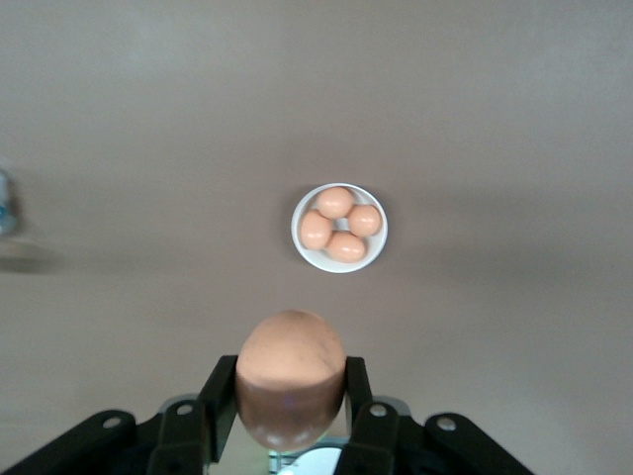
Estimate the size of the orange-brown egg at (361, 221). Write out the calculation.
Real size ≈ 4.1 cm
Opposite edges: (348, 221), (381, 221)
Size in the image = 381 - 348 = 33 px
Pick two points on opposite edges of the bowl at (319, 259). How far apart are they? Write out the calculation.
Real size ≈ 12.3 cm
Opposite edges: (291, 228), (387, 228)
Size in the image = 387 - 291 = 96 px
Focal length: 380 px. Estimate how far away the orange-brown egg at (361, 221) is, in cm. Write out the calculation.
Distance from the camera = focal length · real size / size in the image = 380 · 4.1 / 33 = 47.2 cm
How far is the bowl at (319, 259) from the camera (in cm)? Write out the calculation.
Distance from the camera = focal length · real size / size in the image = 380 · 12.3 / 96 = 48.7 cm
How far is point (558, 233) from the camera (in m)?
0.525
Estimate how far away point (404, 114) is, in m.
0.481
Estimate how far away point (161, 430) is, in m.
0.107
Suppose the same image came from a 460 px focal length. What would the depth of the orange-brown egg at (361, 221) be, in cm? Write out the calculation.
Distance from the camera = focal length · real size / size in the image = 460 · 4.1 / 33 = 57.2 cm
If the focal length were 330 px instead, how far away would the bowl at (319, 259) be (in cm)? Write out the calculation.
Distance from the camera = focal length · real size / size in the image = 330 · 12.3 / 96 = 42.3 cm
